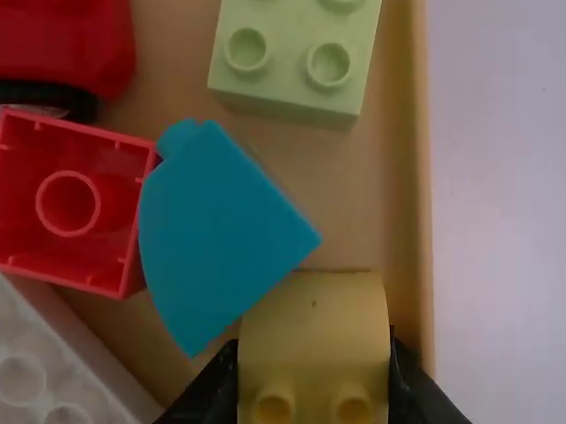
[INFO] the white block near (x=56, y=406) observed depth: 9.2 cm.
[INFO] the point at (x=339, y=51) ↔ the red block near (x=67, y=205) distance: 6.5 cm.
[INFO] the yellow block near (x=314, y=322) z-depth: 8.1 cm.
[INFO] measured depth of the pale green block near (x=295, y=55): 7.9 cm.
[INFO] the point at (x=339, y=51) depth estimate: 7.8 cm.
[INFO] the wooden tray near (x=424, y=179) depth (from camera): 9.5 cm.
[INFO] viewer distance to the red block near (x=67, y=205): 8.3 cm.
